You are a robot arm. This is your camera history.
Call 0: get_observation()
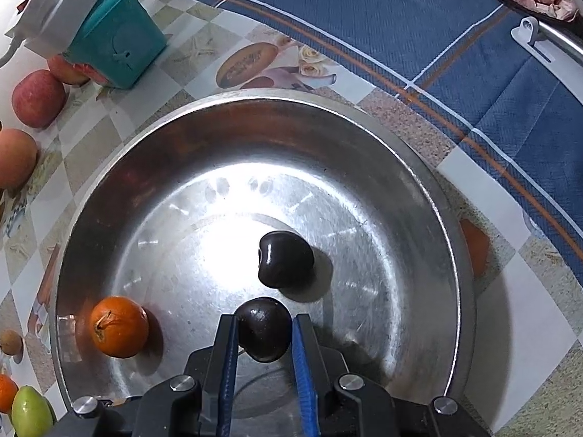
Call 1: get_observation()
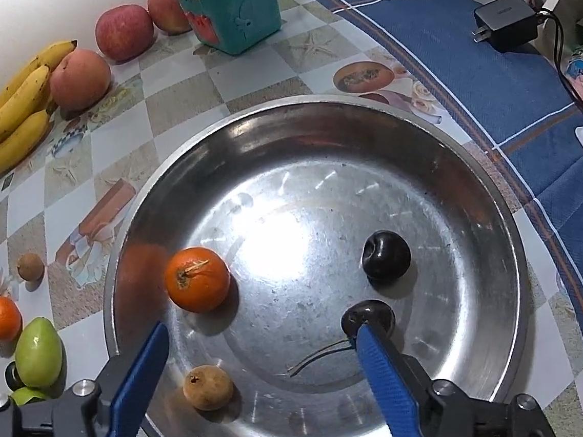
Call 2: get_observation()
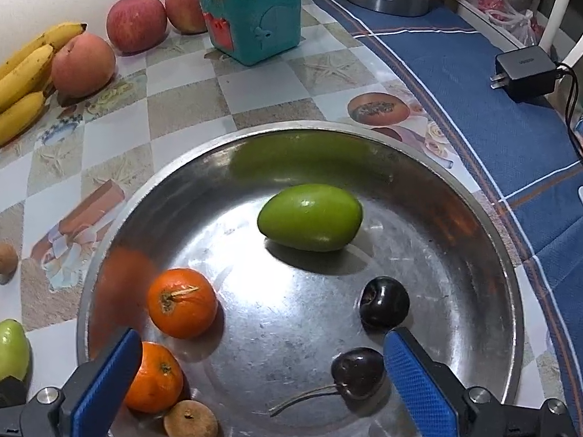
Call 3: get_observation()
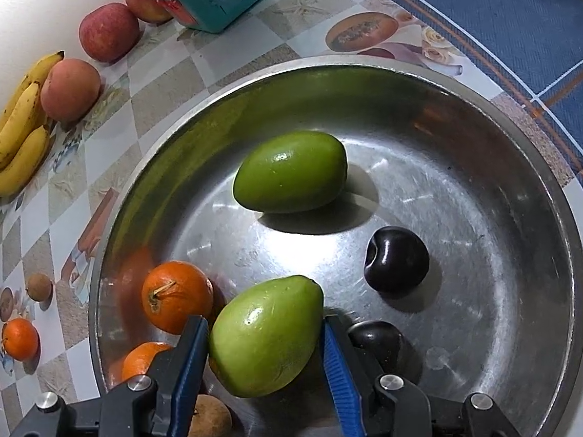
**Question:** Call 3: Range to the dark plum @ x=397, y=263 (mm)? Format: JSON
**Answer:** {"answer_mm": 110}

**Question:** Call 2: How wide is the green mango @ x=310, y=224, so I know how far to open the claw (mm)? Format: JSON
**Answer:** {"answer_mm": 35}

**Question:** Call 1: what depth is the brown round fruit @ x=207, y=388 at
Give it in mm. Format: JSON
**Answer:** {"answer_mm": 148}

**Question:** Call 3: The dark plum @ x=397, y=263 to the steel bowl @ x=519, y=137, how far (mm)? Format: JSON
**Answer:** {"answer_mm": 74}

